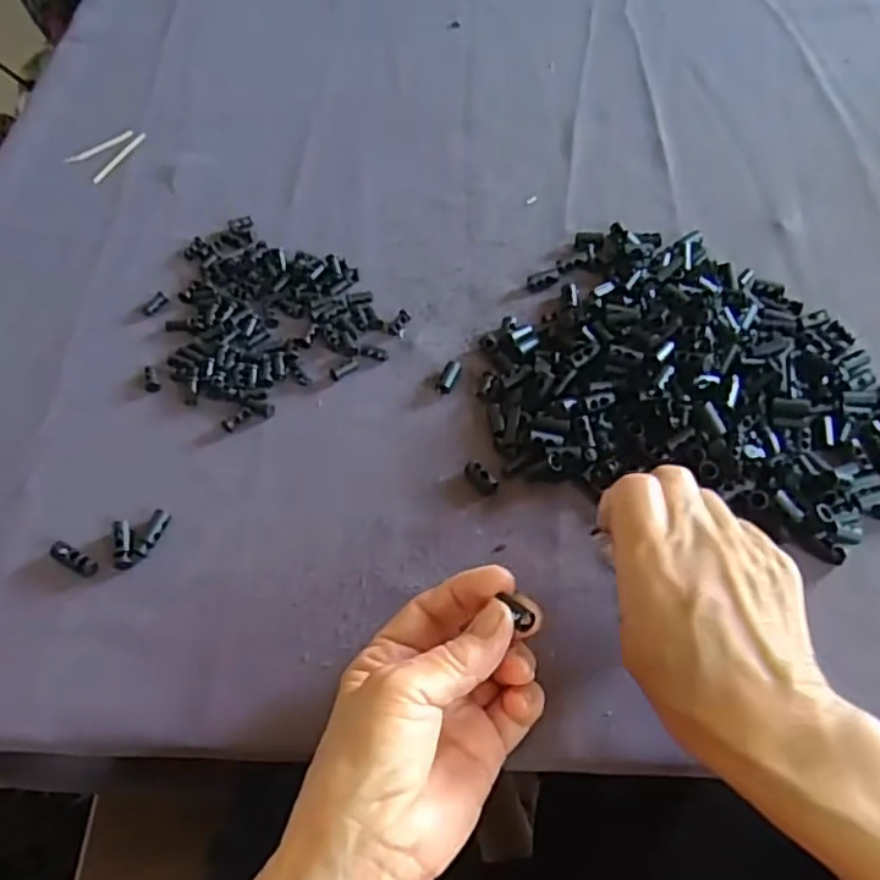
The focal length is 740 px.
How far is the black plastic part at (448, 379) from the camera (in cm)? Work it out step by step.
Endpoints: (458, 360), (440, 393)
Actual span ≈ 2.1 cm
Span in the image = √((458 - 440)² + (393 - 360)²) = 38 px
Depth = focal length · actual span / span in the image = 740 · 2.1 / 38 = 40.9 cm
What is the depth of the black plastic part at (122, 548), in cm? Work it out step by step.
Endpoints: (122, 520), (123, 570)
Actual span ≈ 2.5 cm
Span in the image = √((123 - 122)² + (570 - 520)²) = 50 px
Depth = focal length · actual span / span in the image = 740 · 2.5 / 50 = 37.0 cm
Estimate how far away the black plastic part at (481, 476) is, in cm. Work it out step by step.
Endpoints: (465, 464), (495, 492)
Actual span ≈ 2.1 cm
Span in the image = √((495 - 465)² + (492 - 464)²) = 41 px
Depth = focal length · actual span / span in the image = 740 · 2.1 / 41 = 37.9 cm
